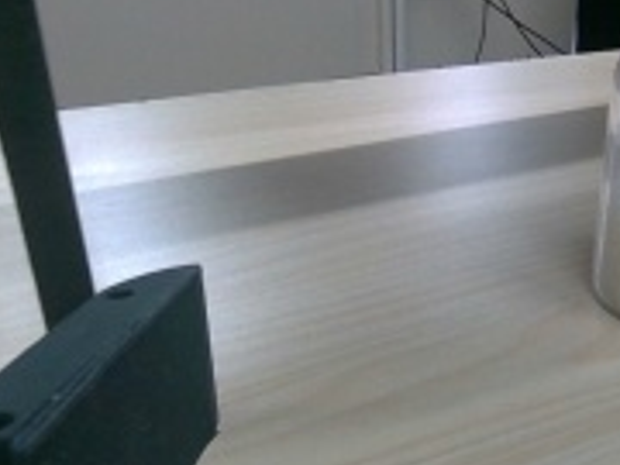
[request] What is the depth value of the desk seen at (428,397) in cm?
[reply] 25.7 centimetres
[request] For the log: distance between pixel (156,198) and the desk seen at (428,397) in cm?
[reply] 23.5 centimetres
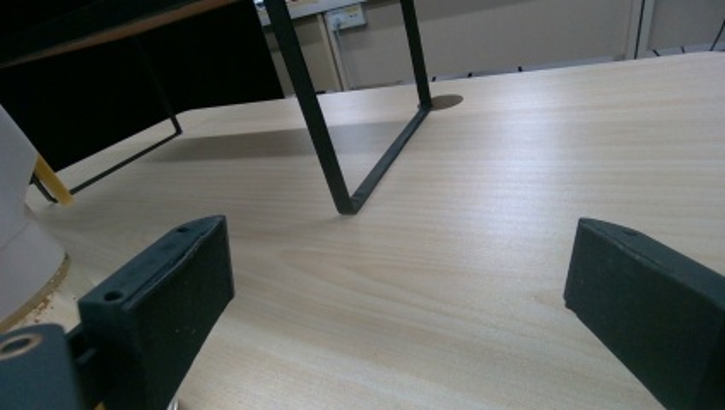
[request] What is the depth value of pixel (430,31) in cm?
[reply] 124.8 centimetres
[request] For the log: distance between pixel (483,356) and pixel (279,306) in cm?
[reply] 6.6 centimetres
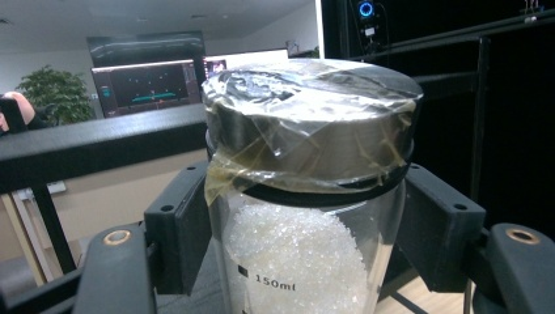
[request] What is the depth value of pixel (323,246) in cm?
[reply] 7.2 centimetres
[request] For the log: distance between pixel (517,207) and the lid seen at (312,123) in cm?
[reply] 115.1 centimetres
